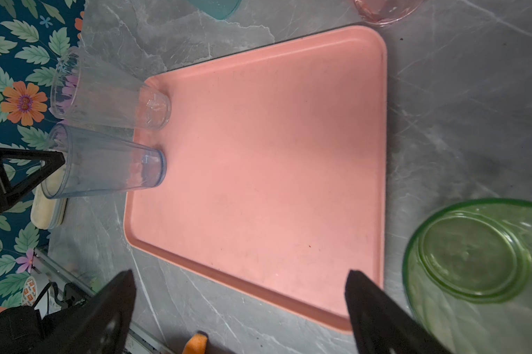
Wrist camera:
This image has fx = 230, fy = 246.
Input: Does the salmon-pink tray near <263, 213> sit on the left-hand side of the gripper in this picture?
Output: no
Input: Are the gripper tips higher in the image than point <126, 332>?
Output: yes
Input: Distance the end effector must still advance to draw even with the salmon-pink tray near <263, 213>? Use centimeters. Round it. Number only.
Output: 15
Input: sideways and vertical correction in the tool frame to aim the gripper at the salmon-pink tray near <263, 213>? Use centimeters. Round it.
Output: right: 3, then down: 9
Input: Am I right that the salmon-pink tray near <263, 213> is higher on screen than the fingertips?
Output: yes
